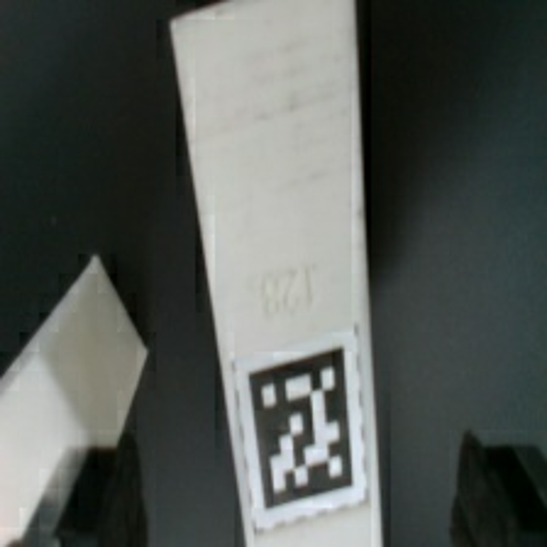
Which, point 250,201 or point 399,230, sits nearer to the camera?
point 250,201

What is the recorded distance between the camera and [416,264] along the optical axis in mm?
106

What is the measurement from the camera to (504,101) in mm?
98

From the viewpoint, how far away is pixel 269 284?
73mm

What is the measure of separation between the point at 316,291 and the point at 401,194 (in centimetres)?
4.0

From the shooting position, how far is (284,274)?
7.2 cm

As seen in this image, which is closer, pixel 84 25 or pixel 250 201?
pixel 250 201

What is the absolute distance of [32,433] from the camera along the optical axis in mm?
78

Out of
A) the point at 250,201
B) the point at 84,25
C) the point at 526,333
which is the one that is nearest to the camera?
the point at 250,201

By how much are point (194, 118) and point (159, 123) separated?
0.035m

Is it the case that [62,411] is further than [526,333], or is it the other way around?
[526,333]

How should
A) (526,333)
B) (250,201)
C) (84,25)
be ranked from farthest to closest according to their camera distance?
(526,333) → (84,25) → (250,201)

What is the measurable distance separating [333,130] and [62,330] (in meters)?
0.061

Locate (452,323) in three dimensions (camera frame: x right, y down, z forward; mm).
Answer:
(50, 9, 110)

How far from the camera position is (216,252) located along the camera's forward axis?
0.232 ft

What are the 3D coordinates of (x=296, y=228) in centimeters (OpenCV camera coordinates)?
(0.4, -0.4, 7.0)

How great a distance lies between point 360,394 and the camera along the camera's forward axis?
3.11 inches

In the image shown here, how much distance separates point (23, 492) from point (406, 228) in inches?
3.80

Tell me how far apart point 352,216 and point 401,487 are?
7.2 centimetres

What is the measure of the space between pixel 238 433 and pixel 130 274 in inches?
1.71

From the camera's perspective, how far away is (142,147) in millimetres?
97

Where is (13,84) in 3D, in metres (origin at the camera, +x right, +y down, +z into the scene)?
(-0.064, -0.025, 0.093)

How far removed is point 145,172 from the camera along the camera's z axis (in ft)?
0.323
